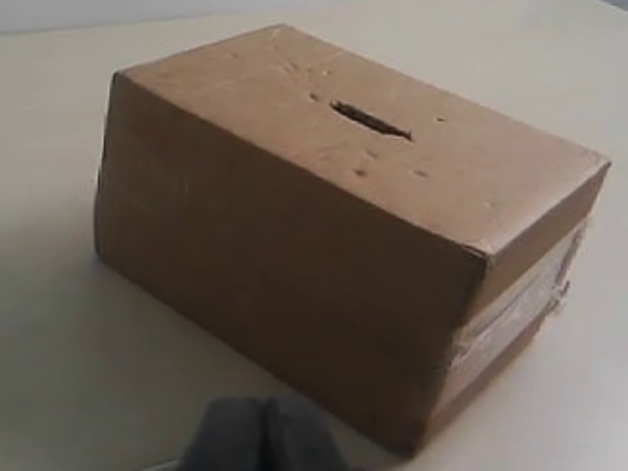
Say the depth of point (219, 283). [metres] 0.434 m or so.
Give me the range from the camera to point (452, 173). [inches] Point (452, 173) sits about 15.9 in away.
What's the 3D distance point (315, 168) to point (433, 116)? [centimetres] About 9.3 cm apart.
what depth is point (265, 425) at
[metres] It's about 0.107 m away.
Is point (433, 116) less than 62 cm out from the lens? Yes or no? yes
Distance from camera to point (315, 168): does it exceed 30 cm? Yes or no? yes
